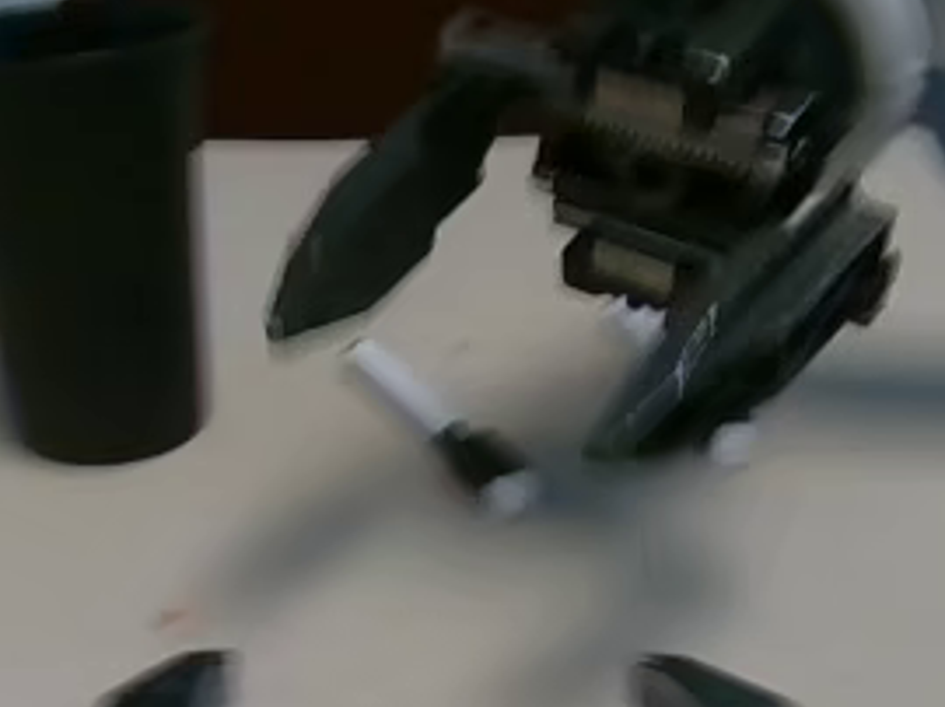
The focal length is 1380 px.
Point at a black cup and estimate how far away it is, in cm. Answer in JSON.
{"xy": [64, 106], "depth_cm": 33.3}
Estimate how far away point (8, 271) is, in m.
0.367
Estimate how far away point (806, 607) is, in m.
0.313
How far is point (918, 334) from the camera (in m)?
0.431
